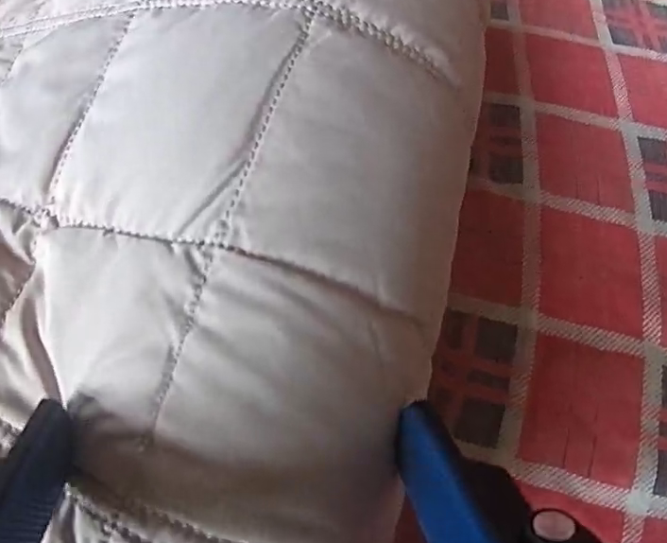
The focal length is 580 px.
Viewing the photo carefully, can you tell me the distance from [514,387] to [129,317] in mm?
127

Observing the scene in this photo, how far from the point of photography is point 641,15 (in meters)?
0.261

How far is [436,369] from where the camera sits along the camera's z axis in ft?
0.640

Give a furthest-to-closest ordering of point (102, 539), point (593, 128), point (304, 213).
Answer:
1. point (593, 128)
2. point (304, 213)
3. point (102, 539)

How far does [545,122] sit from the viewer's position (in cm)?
23.8

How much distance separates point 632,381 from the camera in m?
0.179

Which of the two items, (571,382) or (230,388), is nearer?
(230,388)

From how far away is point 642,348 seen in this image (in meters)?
0.183

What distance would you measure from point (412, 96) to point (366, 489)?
0.101 m

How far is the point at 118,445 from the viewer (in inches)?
4.44

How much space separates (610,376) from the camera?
18.1cm

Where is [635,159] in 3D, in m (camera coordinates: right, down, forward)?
(0.131, -0.046, 0.222)

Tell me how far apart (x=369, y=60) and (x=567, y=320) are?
11.3 centimetres

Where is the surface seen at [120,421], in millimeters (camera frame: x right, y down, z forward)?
(-44, 32, 114)

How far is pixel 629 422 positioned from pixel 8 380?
189mm

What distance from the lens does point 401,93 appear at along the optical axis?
152 mm

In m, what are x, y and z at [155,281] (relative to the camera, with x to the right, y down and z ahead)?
(-0.040, 0.002, 0.127)

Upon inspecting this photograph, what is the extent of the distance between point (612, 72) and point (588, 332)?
136mm

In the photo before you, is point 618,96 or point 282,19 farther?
point 618,96

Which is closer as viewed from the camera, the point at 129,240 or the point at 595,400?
the point at 129,240

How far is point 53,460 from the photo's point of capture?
4.01 inches

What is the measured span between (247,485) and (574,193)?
174 mm

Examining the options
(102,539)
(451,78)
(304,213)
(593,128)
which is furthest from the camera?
(593,128)
